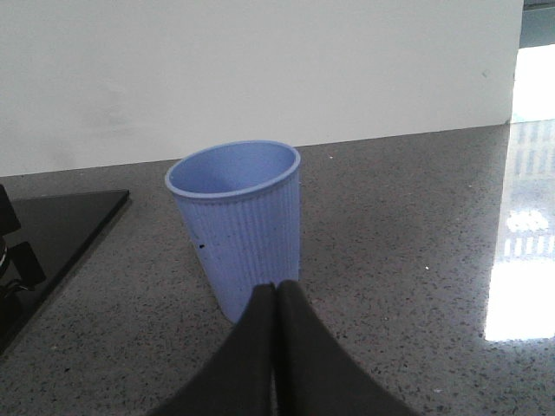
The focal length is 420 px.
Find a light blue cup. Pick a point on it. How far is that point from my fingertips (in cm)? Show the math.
Where the fingertips would meet: pixel (283, 314), depth ≈ 11.7 cm
Light blue cup: pixel (258, 253), depth ≈ 25.3 cm
Ahead = object depth − fingertip depth = 25.3 − 11.7 = 13.6 cm
Right of the fingertips ≈ -1.4 cm
Down from the fingertips ≈ 0.1 cm
Total distance = √(ahead² + right² + down²) = √(13.6² + (-1.4)² + 0.1²) = 13.7 cm
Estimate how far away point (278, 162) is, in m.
0.287
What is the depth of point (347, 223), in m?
0.382
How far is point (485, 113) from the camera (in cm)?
53.2
